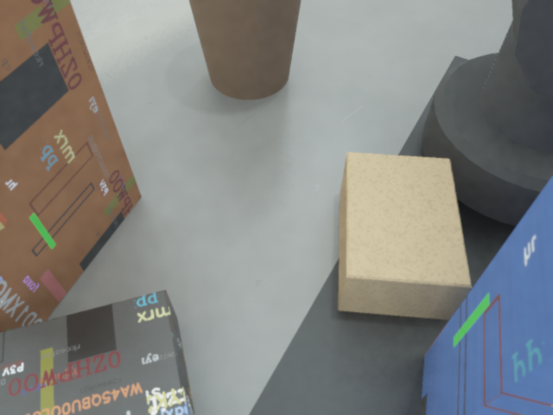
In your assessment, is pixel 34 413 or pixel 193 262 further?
pixel 193 262

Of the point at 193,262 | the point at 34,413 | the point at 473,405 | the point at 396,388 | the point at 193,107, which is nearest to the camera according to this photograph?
the point at 473,405

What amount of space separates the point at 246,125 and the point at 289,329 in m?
0.129

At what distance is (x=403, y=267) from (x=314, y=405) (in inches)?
2.55

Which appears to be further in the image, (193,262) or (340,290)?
(193,262)

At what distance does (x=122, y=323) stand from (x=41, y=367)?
0.030 metres

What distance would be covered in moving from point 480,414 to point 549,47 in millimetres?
128

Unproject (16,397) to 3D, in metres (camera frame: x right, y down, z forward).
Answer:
(-0.088, 0.065, 0.163)

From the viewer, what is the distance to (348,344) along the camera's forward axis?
0.204 meters

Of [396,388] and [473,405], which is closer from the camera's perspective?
[473,405]

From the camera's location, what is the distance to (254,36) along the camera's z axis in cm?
25.6

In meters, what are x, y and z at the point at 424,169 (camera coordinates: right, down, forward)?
(0.068, -0.018, 0.220)

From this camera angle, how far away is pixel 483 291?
0.140m

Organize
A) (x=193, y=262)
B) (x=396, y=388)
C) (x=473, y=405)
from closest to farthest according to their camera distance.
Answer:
(x=473, y=405), (x=396, y=388), (x=193, y=262)

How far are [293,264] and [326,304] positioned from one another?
0.025 m

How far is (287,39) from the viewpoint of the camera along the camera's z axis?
0.890 ft

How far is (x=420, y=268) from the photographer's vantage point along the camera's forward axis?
0.189 metres

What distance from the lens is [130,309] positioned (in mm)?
182

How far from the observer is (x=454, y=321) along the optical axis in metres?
0.164

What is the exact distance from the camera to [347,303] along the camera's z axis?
0.206 m

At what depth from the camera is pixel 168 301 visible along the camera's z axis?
0.185m

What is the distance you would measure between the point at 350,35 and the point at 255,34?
0.109 meters

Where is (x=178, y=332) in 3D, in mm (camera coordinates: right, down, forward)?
(-41, 52, 198)
